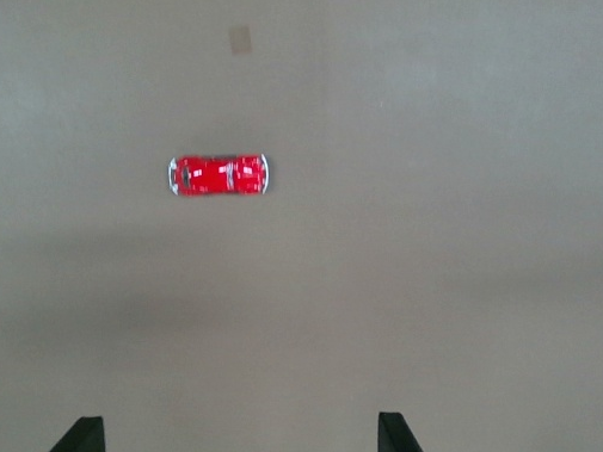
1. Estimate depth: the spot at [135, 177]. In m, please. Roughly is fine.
Roughly 0.55 meters from the viewpoint.
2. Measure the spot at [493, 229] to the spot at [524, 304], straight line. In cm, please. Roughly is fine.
Looks like 11 centimeters.
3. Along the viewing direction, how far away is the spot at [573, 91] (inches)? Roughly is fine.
Roughly 22 inches.
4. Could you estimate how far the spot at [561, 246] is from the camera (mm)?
The depth is 592 millimeters.
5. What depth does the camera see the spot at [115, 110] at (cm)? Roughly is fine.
Approximately 53 centimeters.
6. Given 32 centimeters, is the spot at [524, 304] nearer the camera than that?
No
